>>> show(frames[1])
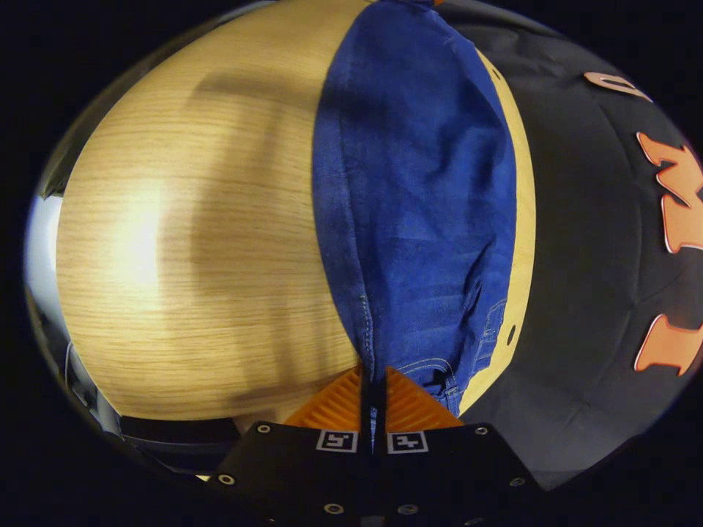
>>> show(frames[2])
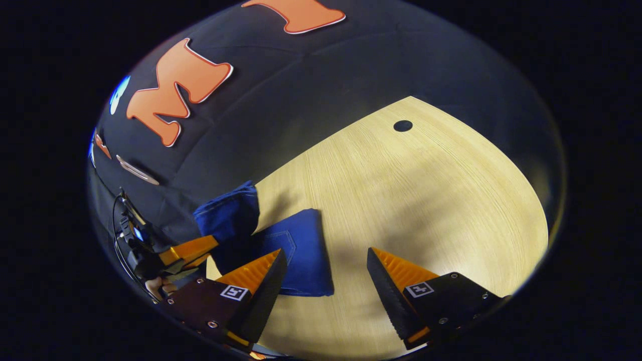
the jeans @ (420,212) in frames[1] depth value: 13 centimetres
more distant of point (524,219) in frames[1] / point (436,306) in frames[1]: point (524,219) in frames[1]
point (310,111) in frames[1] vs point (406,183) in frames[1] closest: point (310,111) in frames[1]
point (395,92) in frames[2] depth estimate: 35 centimetres
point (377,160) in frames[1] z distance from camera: 11 centimetres
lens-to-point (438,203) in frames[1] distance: 14 centimetres
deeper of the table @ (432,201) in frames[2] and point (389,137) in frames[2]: point (389,137) in frames[2]
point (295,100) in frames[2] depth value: 35 centimetres
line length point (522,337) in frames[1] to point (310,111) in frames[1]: 66 centimetres
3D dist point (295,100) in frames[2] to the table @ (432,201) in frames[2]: 38 centimetres
